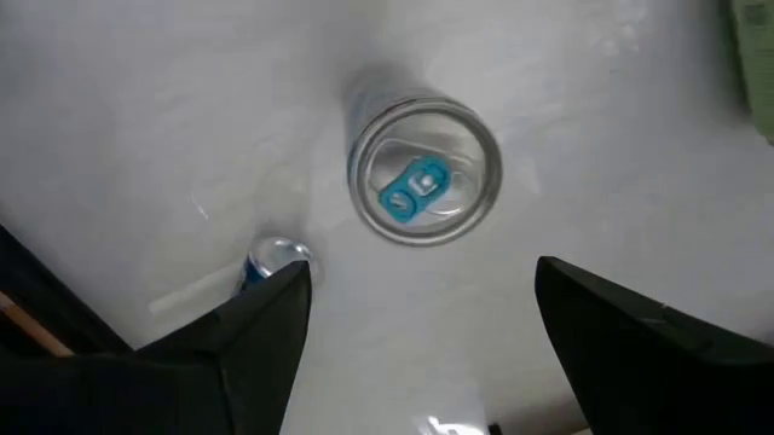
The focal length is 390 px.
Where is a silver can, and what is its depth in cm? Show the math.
Pixel: (426, 162)
Edge pixels: (348, 157), (500, 157)
Apparent span = 500 - 348 = 152 px
True span ≈ 4.9 cm
Distance = focal length · true span / apparent span = 390 · 4.9 / 152 = 12.6 cm
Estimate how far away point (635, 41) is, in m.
0.248
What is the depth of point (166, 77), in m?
0.226
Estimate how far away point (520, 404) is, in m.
0.386
